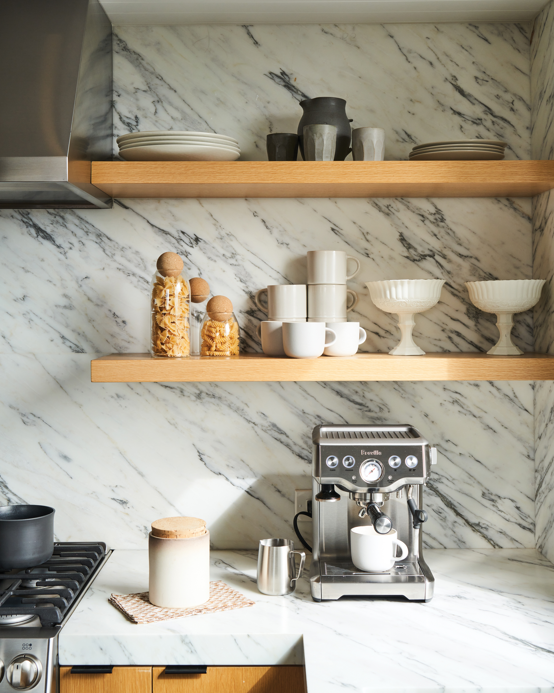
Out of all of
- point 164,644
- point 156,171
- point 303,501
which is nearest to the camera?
point 164,644

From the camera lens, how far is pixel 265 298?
169cm

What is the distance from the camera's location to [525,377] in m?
1.43

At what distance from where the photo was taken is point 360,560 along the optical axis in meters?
1.38

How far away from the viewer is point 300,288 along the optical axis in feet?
5.19

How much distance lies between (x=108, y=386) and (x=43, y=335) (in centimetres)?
23

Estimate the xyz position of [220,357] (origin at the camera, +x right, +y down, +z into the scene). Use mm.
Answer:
(-143, 27, 1527)

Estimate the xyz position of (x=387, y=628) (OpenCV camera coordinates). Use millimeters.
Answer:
(228, 585, 1241)

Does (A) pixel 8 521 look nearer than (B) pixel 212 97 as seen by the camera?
Yes

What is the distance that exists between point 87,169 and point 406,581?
1.21m

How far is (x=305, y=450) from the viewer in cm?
171

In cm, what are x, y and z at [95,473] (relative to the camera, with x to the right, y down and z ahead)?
(-52, 36, 171)

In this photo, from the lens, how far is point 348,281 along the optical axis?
5.64ft

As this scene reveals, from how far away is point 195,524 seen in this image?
1.37 metres

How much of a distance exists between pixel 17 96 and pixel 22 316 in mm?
619

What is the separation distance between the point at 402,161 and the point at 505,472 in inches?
36.0

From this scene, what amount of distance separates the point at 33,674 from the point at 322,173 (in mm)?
1230

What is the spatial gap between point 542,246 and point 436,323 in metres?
0.35

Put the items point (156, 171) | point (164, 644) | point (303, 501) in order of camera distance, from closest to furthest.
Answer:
1. point (164, 644)
2. point (156, 171)
3. point (303, 501)

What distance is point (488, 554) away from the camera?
5.50 ft

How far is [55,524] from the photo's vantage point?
67.7 inches

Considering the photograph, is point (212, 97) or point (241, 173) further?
point (212, 97)

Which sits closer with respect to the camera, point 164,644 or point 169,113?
point 164,644
